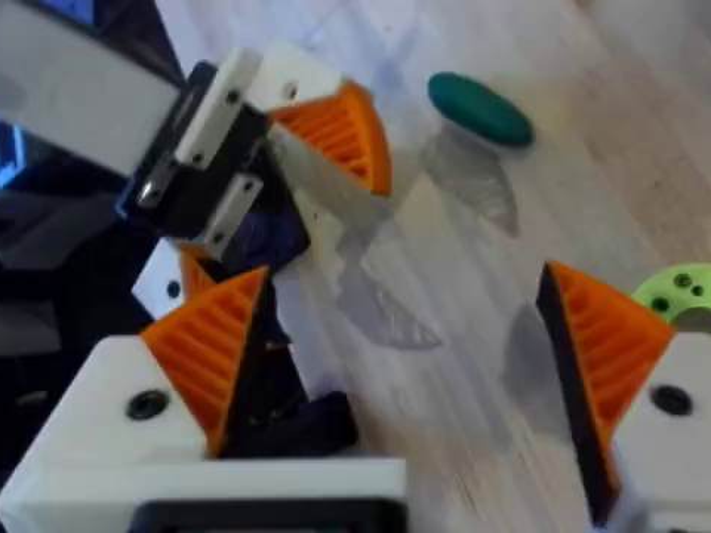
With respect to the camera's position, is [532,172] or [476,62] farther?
[476,62]

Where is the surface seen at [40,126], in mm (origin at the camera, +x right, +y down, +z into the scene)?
(-155, -70, 281)

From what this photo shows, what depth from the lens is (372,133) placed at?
260mm

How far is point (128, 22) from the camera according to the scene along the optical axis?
701 mm

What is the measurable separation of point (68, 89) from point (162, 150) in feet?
0.164

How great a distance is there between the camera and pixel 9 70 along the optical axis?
0.874 ft

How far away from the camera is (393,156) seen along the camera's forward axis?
44.9cm

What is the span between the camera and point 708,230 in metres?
0.310

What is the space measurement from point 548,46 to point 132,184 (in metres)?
0.291

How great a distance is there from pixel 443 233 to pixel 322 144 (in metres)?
0.170

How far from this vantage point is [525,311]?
37.6cm

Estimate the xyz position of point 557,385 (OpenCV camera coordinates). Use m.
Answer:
(0.138, 0.081, 0.360)

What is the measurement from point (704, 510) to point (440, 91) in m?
0.354

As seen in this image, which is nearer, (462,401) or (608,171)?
(608,171)

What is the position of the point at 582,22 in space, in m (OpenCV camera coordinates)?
(0.157, -0.169, 0.361)

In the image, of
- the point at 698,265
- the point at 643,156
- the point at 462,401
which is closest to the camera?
the point at 698,265

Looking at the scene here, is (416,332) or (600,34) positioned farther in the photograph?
(416,332)

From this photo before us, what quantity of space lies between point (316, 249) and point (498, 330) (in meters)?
0.187

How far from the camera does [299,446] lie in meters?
0.425

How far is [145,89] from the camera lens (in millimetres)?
293

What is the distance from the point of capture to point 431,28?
1.421 ft

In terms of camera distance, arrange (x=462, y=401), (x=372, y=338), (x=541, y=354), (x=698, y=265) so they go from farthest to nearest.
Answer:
(x=372, y=338)
(x=462, y=401)
(x=541, y=354)
(x=698, y=265)

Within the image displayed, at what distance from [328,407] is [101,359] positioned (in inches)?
12.02
